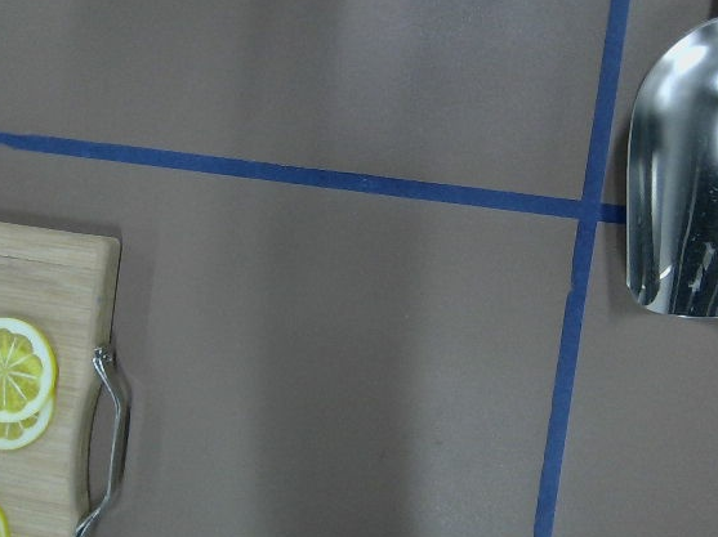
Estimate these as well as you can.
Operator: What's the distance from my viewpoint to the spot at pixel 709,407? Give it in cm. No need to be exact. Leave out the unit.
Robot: 31
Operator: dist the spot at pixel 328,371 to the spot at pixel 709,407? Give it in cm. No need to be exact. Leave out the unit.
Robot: 21
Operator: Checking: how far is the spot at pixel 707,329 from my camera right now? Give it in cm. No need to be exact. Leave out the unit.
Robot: 31
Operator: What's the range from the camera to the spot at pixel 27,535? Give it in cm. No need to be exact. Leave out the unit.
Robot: 35
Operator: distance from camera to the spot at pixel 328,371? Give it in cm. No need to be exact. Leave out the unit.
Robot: 34
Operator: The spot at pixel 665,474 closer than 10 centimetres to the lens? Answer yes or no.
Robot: No
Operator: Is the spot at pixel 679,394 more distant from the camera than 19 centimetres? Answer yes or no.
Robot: Yes
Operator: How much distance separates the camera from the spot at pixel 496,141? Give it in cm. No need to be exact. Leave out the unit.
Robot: 32
